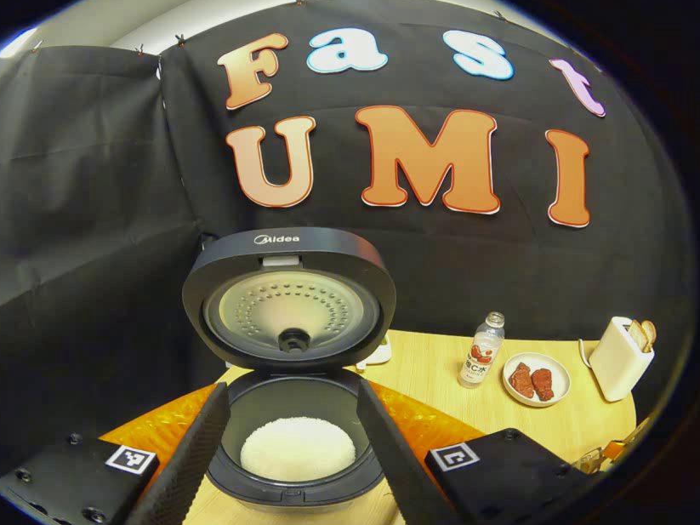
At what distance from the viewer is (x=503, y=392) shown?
48.2 centimetres

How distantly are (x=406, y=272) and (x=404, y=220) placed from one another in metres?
0.160

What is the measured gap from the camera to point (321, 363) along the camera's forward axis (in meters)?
0.370

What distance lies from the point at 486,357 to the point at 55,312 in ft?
3.325

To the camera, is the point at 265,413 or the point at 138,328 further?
the point at 138,328

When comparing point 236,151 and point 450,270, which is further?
point 236,151

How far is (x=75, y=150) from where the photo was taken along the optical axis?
1.330ft

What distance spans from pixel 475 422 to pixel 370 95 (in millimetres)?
872

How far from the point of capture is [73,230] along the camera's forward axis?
43.4cm

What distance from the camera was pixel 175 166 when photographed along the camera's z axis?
0.837 meters

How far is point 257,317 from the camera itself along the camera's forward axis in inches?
12.21

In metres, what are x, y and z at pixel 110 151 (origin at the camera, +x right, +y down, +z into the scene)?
(-0.720, -0.431, 0.543)

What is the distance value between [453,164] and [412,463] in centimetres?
67.4

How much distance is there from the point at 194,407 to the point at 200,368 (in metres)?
1.241

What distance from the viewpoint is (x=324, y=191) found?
29.73 inches

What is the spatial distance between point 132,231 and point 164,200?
8.07 inches

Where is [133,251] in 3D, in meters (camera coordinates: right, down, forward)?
(-0.665, -0.051, 0.647)

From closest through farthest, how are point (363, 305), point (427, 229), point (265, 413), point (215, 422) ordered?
point (215, 422) → point (363, 305) → point (265, 413) → point (427, 229)

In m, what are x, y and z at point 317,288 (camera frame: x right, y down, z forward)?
(-0.032, 0.029, 0.269)

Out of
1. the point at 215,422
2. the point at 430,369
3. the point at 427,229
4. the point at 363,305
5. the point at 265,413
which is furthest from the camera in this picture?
the point at 427,229

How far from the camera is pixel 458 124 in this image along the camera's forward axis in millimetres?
555

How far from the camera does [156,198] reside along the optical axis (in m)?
0.751

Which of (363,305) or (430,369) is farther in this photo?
(430,369)
